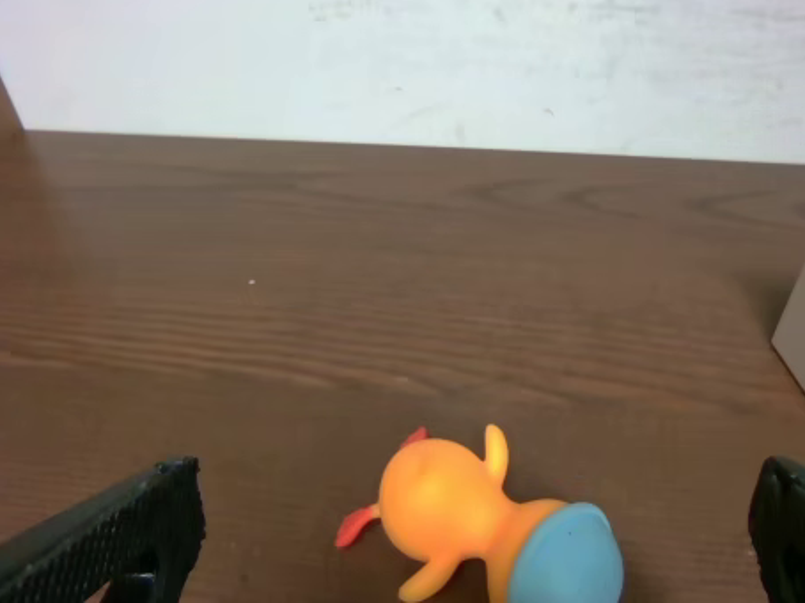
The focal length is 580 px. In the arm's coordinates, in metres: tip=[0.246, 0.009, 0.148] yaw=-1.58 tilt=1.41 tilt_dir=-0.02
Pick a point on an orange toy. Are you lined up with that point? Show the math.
Orange toy: at (451, 516)
Where the gripper would land if lowered vertically: below the picture
Gap right in the picture ≈ -0.004 m
Gap up in the picture ≈ 0.070 m
Picture right, in the arm's axes = (cos(yaw), sin(yaw)) = (cos(-1.58), sin(-1.58)) = (-0.009, -1.000)
Picture up, in the arm's axes = (-sin(yaw), cos(yaw)) = (1.000, -0.009)
Move = gap right · picture right + gap up · picture up = -0.004 · (-0.009, -1.000) + 0.070 · (1.000, -0.009) = (0.070, 0.003) m
Goal = tip + move = (0.246, 0.009) + (0.070, 0.003) = (0.316, 0.012) m
Length of the move = √(0.070² + 0.003²) = 0.070 m
Lined up (within 0.02 m)? 0.070 ≥ 0.02, so no
